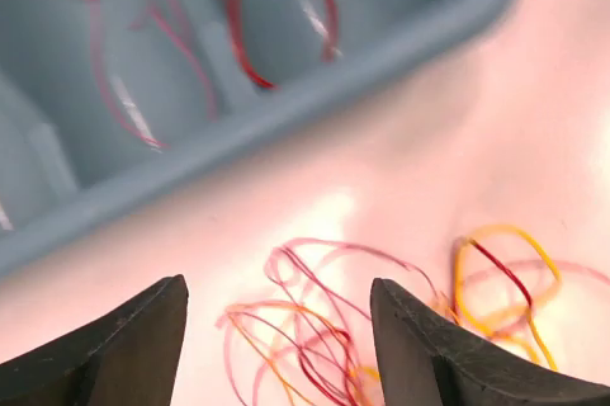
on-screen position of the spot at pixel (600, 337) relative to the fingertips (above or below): Below
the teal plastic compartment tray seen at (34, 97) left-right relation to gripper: Left
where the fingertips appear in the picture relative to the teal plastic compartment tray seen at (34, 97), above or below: Below
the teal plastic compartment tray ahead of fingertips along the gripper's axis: 0.175 meters
